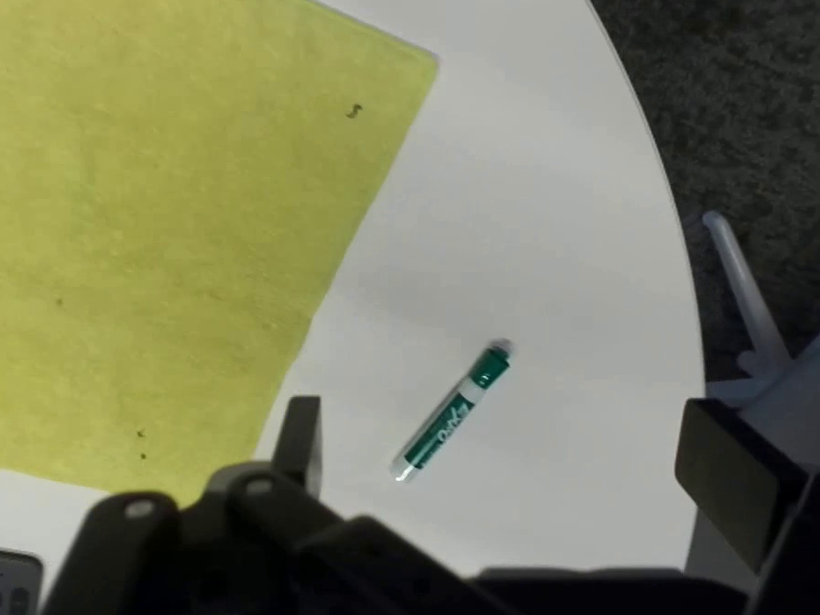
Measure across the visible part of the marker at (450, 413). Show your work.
Real span: about 13.2 cm
Edge pixels: (395, 479), (509, 344)
Span in pixels = sqrt((509 - 395)^2 + (479 - 344)^2) = 177 px
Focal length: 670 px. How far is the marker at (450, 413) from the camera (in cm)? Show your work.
Distance = focal length * real span / span in pixels = 670 * 13.2 / 177 = 50.0 cm
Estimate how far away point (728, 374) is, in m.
1.41
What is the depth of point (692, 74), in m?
1.17
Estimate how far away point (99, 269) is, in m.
0.43
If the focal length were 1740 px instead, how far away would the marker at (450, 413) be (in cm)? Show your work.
Distance = focal length * real span / span in pixels = 1740 * 13.2 / 177 = 129.8 cm
